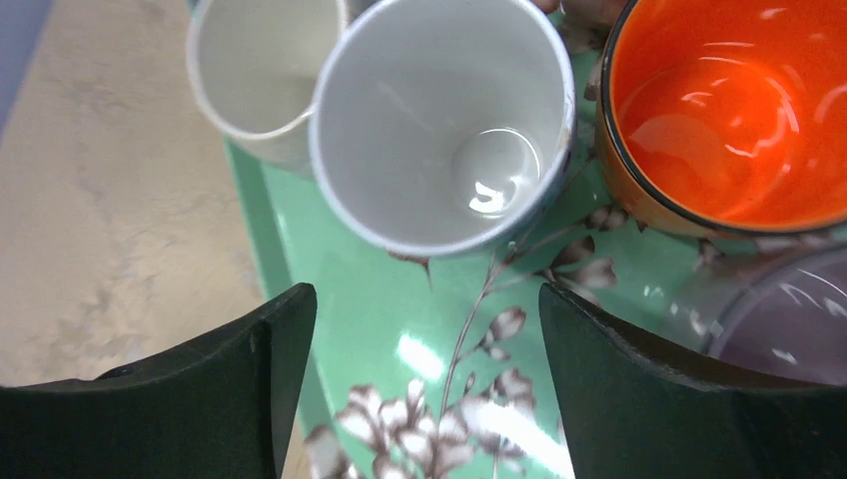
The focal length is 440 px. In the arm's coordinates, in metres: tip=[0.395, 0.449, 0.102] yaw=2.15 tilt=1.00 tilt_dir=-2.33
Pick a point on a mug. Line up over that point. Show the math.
Mug: pixel (442, 125)
Spot straight below the gripper: (482, 285)
Gap right in the picture ≈ -0.010 m
Gap up in the picture ≈ 0.076 m
Picture right, in the arm's axes = (cos(yaw), sin(yaw)) = (cos(2.15), sin(2.15)) = (-0.547, 0.837)
Picture up, in the arm's axes = (-sin(yaw), cos(yaw)) = (-0.837, -0.547)
Move = gap right × picture right + gap up × picture up = -0.010 × (-0.547, 0.837) + 0.076 × (-0.837, -0.547) = (-0.058, -0.050) m
New position = tip + move = (0.395, 0.449) + (-0.058, -0.050) = (0.337, 0.399) m
Length of the move = √((-0.058)² + (-0.050)²) = 0.077 m
Already lined up (within 0.02 m)? 0.077 ≥ 0.02, so no
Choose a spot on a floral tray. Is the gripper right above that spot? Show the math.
Floral tray: pixel (427, 399)
Spot straight below the gripper: (482, 285)
Gap right in the picture ≈ -0.032 m
Gap up in the picture ≈ -0.062 m
Picture right, in the arm's axes = (cos(yaw), sin(yaw)) = (cos(2.15), sin(2.15)) = (-0.547, 0.837)
Picture up, in the arm's axes = (-sin(yaw), cos(yaw)) = (-0.837, -0.547)
Move = gap right × picture right + gap up × picture up = -0.032 × (-0.547, 0.837) + (-0.062) × (-0.837, -0.547) = (0.069, 0.007) m
New position = tip + move = (0.395, 0.449) + (0.069, 0.007) = (0.464, 0.456) m
Length of the move = √(0.069² + 0.007²) = 0.069 m
Lined up (within 0.02 m)? 0.069 ≥ 0.02, so no
